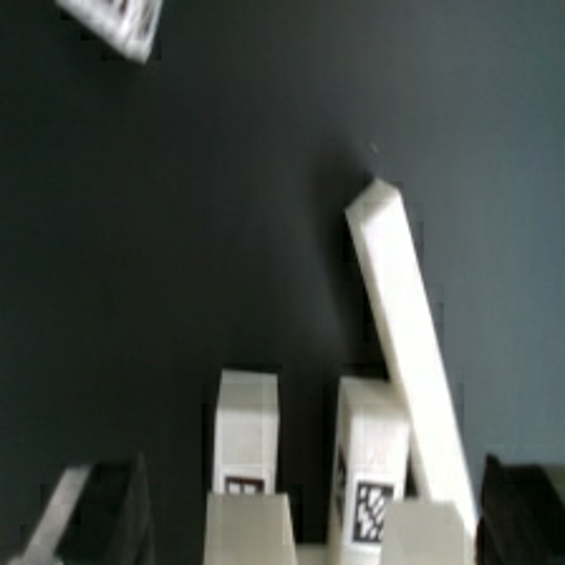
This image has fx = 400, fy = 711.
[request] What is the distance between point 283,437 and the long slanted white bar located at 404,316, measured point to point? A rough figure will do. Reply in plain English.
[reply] Just about 8 centimetres.
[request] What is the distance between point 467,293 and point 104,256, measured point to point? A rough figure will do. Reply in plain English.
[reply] Just about 20 centimetres.
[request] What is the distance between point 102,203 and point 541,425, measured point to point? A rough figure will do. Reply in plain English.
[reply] Just about 27 centimetres.
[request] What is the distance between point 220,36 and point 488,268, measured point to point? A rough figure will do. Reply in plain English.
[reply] Just about 17 centimetres.
